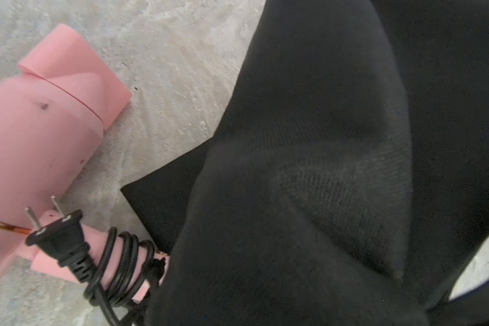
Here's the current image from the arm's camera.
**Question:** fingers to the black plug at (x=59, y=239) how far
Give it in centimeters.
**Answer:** Around 13.8 centimeters to the black plug at (x=59, y=239).

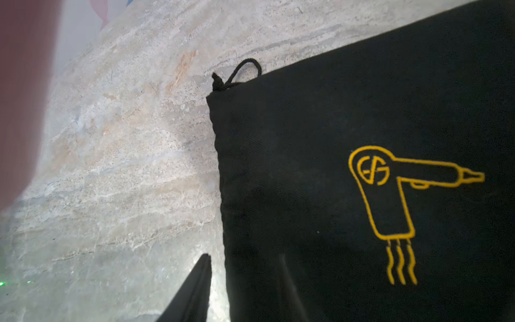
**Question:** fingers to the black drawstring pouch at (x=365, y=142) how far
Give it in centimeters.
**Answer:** Around 10.1 centimeters to the black drawstring pouch at (x=365, y=142).

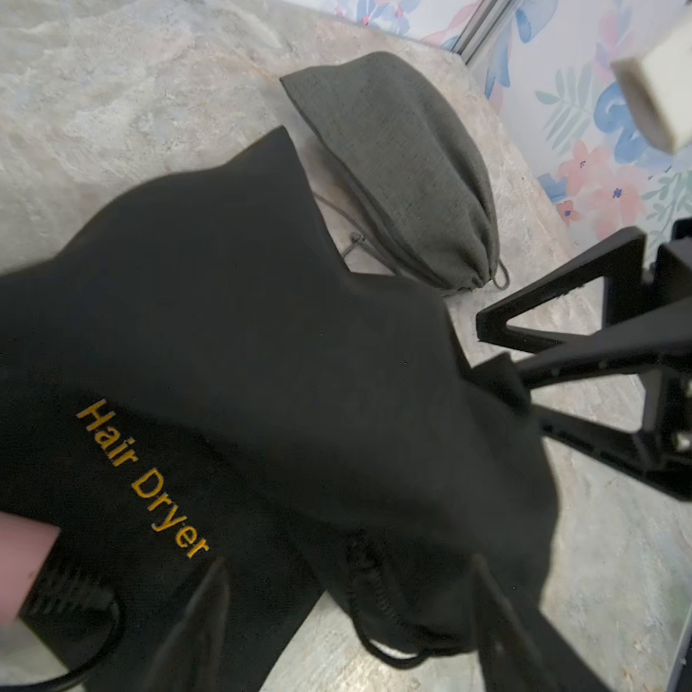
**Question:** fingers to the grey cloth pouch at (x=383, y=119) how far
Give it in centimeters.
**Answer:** Around 32.6 centimeters to the grey cloth pouch at (x=383, y=119).

